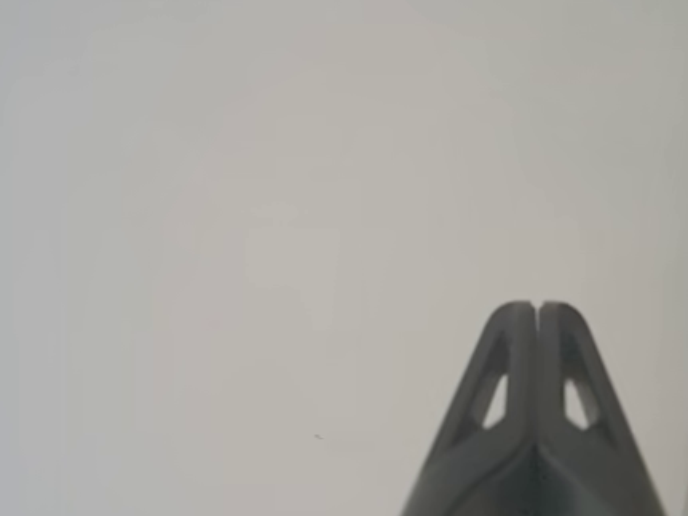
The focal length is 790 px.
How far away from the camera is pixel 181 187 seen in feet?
2.01

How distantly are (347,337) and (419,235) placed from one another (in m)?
0.11

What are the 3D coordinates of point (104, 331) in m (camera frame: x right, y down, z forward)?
(-0.182, 0.056, 0.686)

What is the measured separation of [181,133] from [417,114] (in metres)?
0.17

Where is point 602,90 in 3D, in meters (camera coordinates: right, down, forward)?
(0.183, -0.119, 0.536)

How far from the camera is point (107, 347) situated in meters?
0.69

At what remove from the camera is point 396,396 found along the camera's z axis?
0.69m

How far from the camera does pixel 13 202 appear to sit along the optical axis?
0.63m

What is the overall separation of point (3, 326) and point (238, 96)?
0.28 metres

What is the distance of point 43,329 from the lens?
27.17 inches

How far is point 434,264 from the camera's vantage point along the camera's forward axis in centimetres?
61.8

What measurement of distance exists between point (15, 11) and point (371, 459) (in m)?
0.45

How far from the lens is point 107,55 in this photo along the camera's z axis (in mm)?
562

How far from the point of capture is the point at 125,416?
0.73 m

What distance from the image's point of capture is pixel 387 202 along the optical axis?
0.60 meters

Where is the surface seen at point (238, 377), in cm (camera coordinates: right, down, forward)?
(-8.2, 9.9, 70.1)
